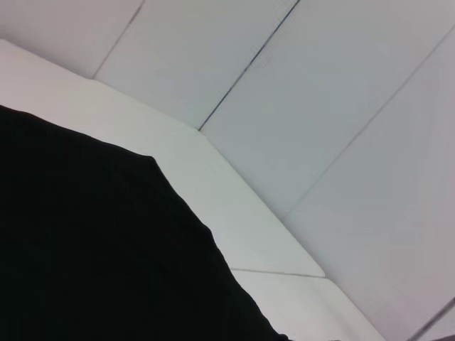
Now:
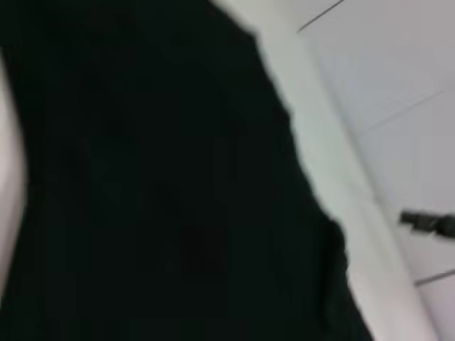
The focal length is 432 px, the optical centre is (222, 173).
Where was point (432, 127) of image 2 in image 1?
[349, 187]
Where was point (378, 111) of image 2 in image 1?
[295, 187]
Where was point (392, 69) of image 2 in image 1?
[292, 145]
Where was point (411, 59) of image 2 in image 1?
[305, 131]
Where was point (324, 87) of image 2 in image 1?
[238, 180]
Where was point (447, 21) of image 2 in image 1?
[322, 89]
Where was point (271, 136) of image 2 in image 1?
[193, 273]
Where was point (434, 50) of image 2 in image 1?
[320, 117]
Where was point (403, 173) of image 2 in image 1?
[342, 239]
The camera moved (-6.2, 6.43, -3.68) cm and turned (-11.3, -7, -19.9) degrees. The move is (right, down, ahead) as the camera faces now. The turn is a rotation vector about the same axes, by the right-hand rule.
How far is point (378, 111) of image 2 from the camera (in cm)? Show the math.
Match in image 1: (295, 187)
Lens distortion: small
Without the rotation = (295, 187) rotated by (11.3, 7, 19.9) degrees = (356, 136)
Shift in y = 136 − 111 = 25 px
Pixels from centre = 136 − 173 = -37 px
Depth = (focal length × move down − pixels from centre × move ahead) ÷ shift = (432 × 6.43 − (-37) × (-3.68)) ÷ 25 = (2777.76 − 136.16) ÷ 25 = 2641.6 ÷ 25 = 105.7 cm
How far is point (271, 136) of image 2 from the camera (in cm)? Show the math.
Match in image 1: (193, 273)
Lens distortion: small
Without the rotation = (193, 273) rotated by (11.3, 7, 19.9) degrees = (228, 181)
Shift in y = 181 − 136 = 45 px
Pixels from centre = 181 − 173 = 8 px
Depth = (focal length × move down − pixels from centre × move ahead) ÷ shift = (432 × 6.43 − 8 × (-3.68)) ÷ 45 = (2777.76 − (-29.44)) ÷ 45 = 2807.2 ÷ 45 = 62.4 cm
